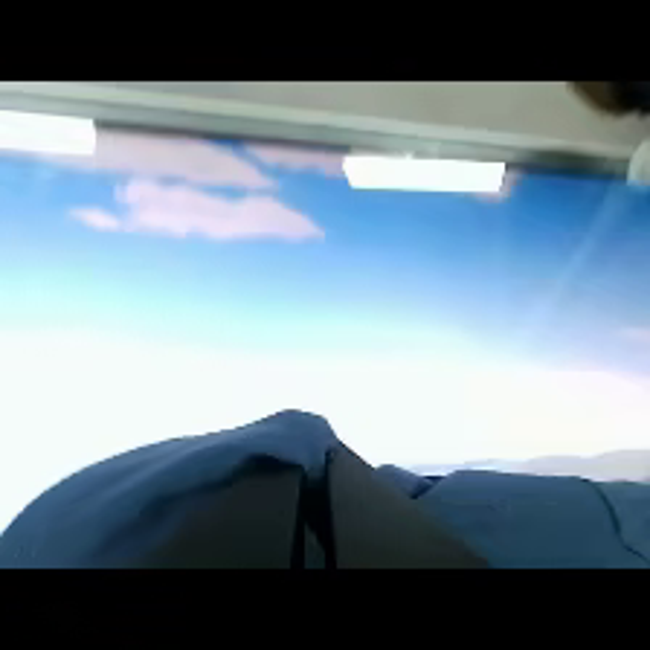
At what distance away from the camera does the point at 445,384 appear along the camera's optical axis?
0.746 meters

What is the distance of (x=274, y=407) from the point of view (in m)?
0.679

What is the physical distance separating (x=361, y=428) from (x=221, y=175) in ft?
1.116

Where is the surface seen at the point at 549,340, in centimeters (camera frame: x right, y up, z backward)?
(28.6, -0.5, -80.9)

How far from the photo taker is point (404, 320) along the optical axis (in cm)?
77.6

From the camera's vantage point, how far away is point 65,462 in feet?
1.969

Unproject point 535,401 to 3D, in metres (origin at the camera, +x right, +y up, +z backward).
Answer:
(0.254, -0.071, -0.763)

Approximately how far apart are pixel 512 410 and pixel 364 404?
16.9 cm

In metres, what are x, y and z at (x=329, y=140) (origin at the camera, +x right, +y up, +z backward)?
(0.033, 0.249, -0.886)

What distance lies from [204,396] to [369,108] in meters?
0.479

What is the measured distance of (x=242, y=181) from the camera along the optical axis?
32.17 inches

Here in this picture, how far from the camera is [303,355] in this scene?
2.362 ft

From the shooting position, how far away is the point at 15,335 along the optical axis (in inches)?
25.58

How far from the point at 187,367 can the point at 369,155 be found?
394mm

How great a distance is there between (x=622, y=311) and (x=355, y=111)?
1.393ft

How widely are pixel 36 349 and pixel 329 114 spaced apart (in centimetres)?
48.5

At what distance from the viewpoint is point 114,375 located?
0.657 meters

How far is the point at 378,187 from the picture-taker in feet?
2.849
